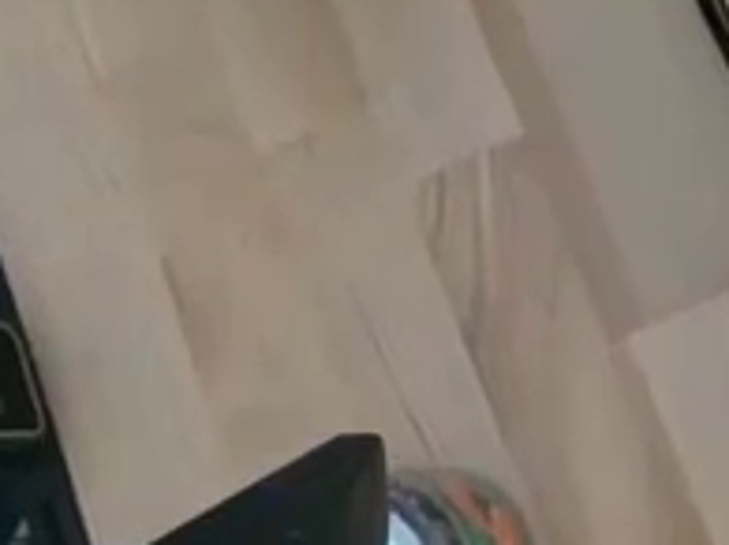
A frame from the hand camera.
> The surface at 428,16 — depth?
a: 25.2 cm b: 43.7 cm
b
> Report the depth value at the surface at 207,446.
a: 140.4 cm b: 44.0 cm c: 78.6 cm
b
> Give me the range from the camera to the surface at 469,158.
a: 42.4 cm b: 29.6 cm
a
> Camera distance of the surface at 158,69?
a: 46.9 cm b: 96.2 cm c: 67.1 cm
a
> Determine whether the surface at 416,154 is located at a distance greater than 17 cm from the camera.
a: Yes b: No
a
